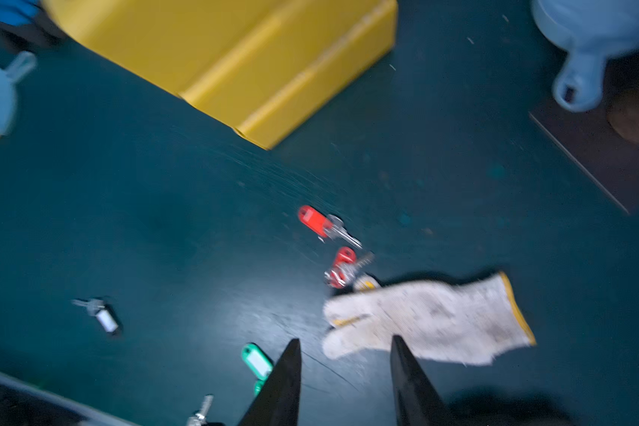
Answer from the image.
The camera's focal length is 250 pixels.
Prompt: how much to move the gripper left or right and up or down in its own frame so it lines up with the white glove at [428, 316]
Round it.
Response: Shift 0.10 m to the right and 0.14 m down.

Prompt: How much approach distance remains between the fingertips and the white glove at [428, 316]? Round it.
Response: I'd say 0.15 m.

